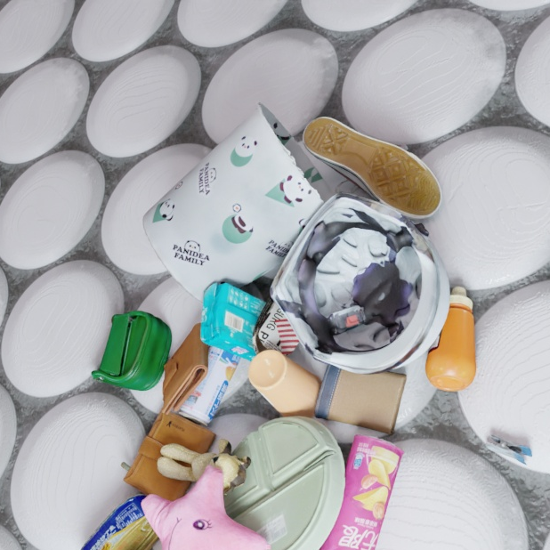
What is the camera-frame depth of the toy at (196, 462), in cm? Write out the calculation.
Edges: (160, 450), (247, 468)
Actual span across the view ≈ 12.8 cm
Span in pixels = sqrt((247 - 160)^2 + (468 - 450)^2) = 89 px
Focal length ≈ 820 px
Distance = focal length * actual span / span in pixels = 820 * 12.8 / 89 = 117.9 cm
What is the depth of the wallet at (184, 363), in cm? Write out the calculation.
Edges: (200, 324), (160, 414)
Actual span across the view ≈ 15.3 cm
Span in pixels = sqrt((200 - 160)^2 + (414 - 324)^2) = 98 px
Distance = focal length * actual span / span in pixels = 820 * 15.3 / 98 = 128.0 cm
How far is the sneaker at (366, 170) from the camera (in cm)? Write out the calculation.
Edges: (305, 128), (441, 201)
Actual span across the view ≈ 23.9 cm
Span in pixels = sqrt((441 - 305)^2 + (201 - 128)^2) = 154 px
Distance = focal length * actual span / span in pixels = 820 * 23.9 / 154 = 127.3 cm
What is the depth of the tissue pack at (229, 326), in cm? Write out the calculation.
Edges: (237, 287), (224, 351)
Actual span across the view ≈ 9.9 cm
Span in pixels = sqrt((237 - 224)^2 + (351 - 287)^2) = 65 px
Distance = focal length * actual span / span in pixels = 820 * 9.9 / 65 = 124.9 cm
